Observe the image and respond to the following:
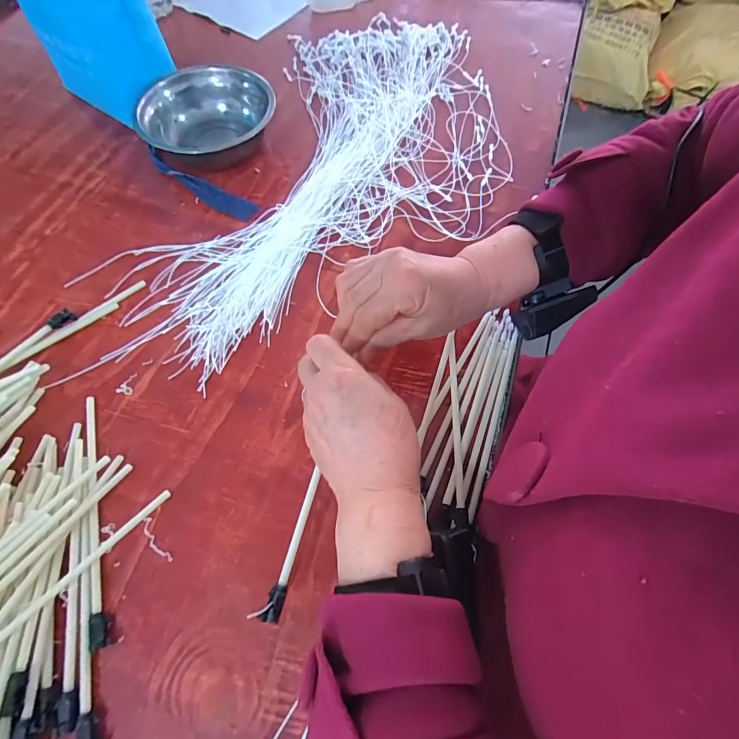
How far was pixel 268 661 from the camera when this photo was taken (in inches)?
11.04

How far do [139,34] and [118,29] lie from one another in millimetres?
22

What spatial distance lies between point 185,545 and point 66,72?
0.61m

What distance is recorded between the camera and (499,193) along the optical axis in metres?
0.48

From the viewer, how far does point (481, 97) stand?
1.807ft

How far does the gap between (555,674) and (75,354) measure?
443 millimetres

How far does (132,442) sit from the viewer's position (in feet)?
1.15

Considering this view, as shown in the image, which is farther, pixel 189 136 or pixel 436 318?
pixel 189 136

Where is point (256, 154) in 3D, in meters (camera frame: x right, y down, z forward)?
(-0.140, -0.269, 0.498)

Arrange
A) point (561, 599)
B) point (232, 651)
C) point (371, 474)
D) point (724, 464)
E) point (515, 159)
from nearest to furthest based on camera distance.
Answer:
1. point (724, 464)
2. point (561, 599)
3. point (371, 474)
4. point (232, 651)
5. point (515, 159)

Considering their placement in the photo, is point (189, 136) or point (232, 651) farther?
point (189, 136)

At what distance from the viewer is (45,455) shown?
0.34 m

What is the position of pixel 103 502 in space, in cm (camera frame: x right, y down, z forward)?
(-21.5, 10.7, 32.3)

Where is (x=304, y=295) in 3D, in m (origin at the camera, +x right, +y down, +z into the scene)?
(-0.067, -0.077, 0.414)

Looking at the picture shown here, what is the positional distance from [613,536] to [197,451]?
12.19 inches

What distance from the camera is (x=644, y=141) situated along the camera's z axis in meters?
0.30

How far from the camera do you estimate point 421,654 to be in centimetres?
18.1

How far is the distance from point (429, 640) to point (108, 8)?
2.150 ft

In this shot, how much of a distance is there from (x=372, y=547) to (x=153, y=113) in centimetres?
54.0

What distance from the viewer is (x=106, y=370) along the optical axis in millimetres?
377

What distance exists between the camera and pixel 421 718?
0.568ft

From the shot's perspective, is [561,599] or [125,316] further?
[125,316]

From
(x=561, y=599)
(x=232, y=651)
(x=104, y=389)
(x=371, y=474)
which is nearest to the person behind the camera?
(x=561, y=599)
